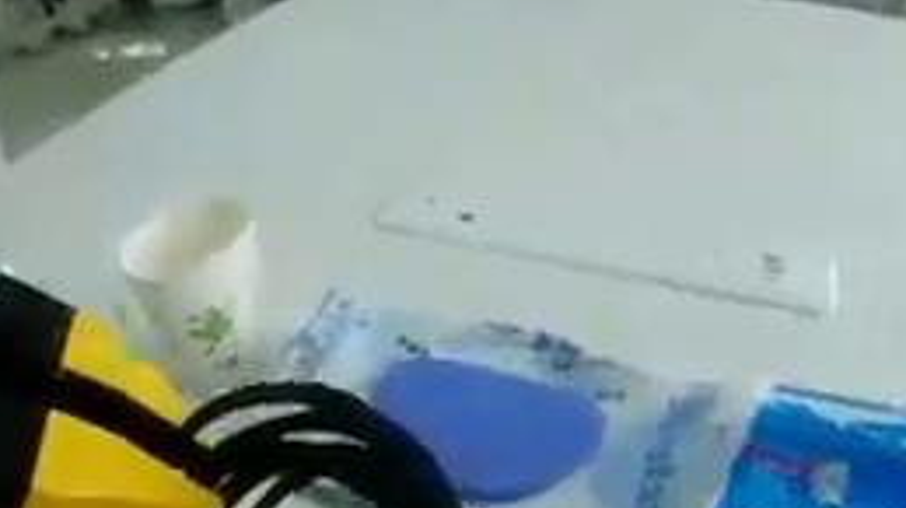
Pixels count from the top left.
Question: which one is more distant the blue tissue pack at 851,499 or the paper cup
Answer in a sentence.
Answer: Of the blue tissue pack at 851,499 and the paper cup, the one sitting further away is the paper cup.

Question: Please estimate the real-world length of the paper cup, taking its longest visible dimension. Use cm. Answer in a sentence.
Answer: The span of the paper cup along its longest direction is 9.8 centimeters.

